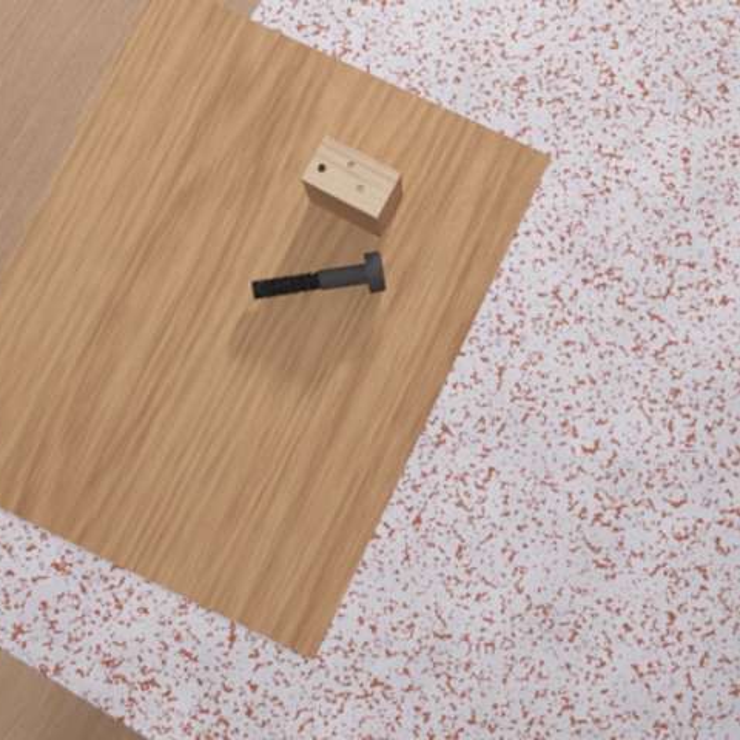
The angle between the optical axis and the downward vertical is 8°.
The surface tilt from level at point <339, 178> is 0°.
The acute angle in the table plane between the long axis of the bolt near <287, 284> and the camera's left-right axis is 8°.
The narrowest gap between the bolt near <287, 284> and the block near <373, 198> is 0.6 inches.
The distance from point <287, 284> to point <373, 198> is 3.7 inches.
